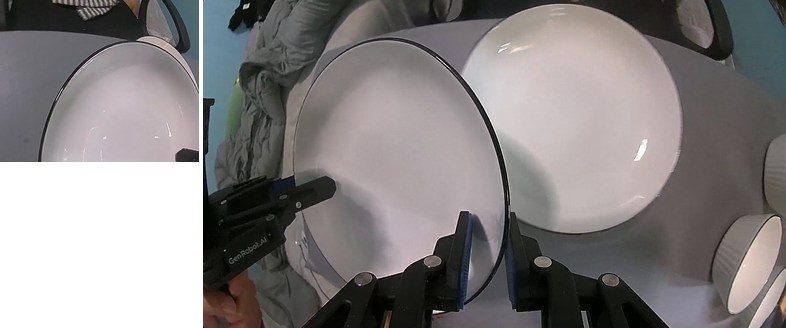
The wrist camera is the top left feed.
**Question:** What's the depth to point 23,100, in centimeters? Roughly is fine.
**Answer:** About 18 centimeters from the camera.

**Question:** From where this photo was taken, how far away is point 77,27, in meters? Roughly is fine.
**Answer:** It's roughly 0.53 meters from the lens.

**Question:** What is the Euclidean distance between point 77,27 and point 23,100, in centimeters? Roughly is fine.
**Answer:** 40 centimeters or so.

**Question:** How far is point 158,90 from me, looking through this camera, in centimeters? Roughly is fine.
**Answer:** Somewhere near 15 centimeters.

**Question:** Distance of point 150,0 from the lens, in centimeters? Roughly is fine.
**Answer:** 97 centimeters or so.

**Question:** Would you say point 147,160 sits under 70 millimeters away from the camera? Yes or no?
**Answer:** No.

